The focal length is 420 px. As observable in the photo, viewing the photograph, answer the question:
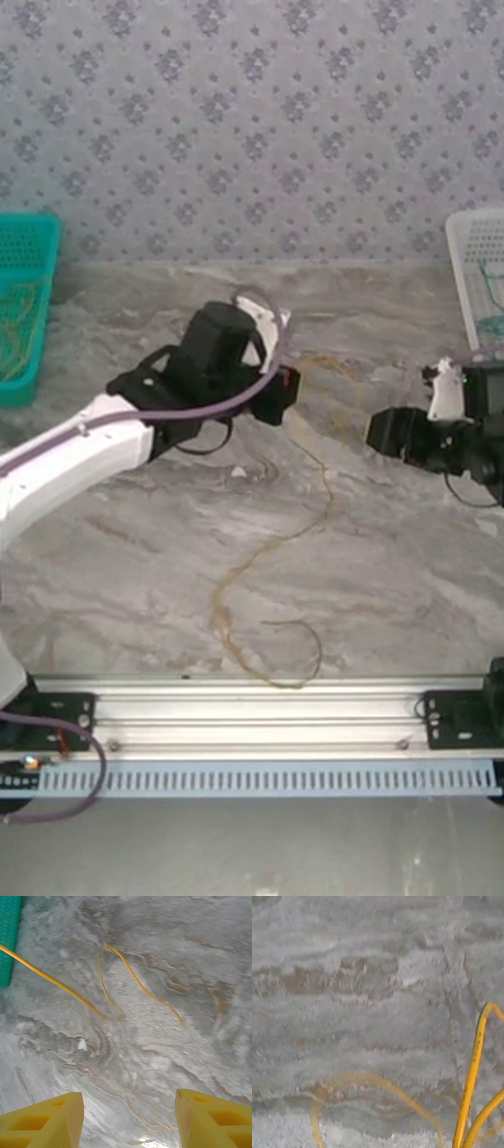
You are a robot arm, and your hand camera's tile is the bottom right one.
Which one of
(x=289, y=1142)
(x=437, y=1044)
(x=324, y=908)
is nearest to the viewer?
(x=289, y=1142)

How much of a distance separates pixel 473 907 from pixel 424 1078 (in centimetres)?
19.8

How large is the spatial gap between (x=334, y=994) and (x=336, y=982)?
0.011m

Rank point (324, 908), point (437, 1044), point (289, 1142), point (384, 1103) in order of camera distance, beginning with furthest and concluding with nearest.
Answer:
1. point (324, 908)
2. point (437, 1044)
3. point (384, 1103)
4. point (289, 1142)

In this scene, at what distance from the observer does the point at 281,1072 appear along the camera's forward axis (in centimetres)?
30.7

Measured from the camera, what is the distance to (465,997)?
36.4 cm

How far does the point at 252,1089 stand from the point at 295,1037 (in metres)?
0.047

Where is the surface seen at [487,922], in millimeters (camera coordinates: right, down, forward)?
(110, -99, 413)

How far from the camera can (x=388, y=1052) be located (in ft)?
1.073

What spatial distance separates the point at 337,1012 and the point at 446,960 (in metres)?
0.115

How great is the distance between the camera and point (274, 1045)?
1.036 feet

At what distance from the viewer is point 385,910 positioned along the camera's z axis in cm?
39.6

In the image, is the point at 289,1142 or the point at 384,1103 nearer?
the point at 289,1142

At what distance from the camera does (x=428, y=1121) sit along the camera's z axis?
12.05 inches

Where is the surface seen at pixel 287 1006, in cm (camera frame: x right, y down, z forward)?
(-6.7, -1.1, 33.2)

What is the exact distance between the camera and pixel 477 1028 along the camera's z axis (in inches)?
13.57

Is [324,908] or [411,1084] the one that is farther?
[324,908]

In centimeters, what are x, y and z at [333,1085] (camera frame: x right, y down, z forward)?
(-3.1, 4.6, 30.8)

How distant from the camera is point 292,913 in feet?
1.231

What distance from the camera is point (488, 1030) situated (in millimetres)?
353

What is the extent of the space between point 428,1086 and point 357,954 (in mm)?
129

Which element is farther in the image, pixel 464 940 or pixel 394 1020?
pixel 464 940
